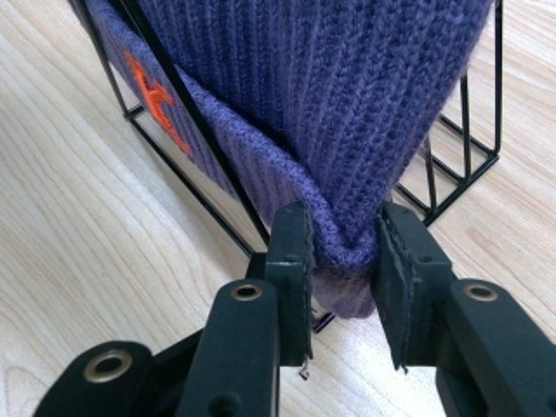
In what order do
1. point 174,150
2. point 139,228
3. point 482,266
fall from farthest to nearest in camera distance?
point 174,150
point 139,228
point 482,266

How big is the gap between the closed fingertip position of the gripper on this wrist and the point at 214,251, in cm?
12.1

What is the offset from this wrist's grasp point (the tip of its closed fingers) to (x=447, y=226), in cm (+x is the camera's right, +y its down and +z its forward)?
(8.1, 0.4, 10.2)

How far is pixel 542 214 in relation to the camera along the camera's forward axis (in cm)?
21.2

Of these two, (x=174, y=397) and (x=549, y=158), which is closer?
(x=174, y=397)

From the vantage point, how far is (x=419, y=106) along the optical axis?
7.0 centimetres

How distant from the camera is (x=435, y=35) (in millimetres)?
63

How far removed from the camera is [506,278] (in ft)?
0.645

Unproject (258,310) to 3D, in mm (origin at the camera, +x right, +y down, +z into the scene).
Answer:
(-3, 17, 62)

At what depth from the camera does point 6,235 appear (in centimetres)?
23.3

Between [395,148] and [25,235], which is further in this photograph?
[25,235]

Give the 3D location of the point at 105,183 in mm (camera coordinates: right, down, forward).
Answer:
(-107, -16, 244)

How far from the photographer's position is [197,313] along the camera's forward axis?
7.97 inches

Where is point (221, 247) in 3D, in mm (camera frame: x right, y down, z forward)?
(-31, 22, 219)

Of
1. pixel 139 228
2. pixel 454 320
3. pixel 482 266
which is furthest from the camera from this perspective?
pixel 139 228

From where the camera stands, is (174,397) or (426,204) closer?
(174,397)

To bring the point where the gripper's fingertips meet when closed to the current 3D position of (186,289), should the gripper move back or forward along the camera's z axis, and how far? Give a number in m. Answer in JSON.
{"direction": "forward", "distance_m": 0.098}

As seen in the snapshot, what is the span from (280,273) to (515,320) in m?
0.040

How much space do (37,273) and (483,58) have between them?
0.330 m

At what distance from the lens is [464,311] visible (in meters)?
0.059

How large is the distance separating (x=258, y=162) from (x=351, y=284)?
1.48 inches

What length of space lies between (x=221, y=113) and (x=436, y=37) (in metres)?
0.054

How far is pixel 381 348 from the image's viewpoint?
18.7 centimetres

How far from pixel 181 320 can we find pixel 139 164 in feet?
0.347

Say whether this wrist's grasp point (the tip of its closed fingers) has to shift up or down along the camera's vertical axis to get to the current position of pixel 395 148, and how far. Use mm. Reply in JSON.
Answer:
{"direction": "up", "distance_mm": 18}

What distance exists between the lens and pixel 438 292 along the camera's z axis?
2.73 inches

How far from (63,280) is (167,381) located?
0.603ft
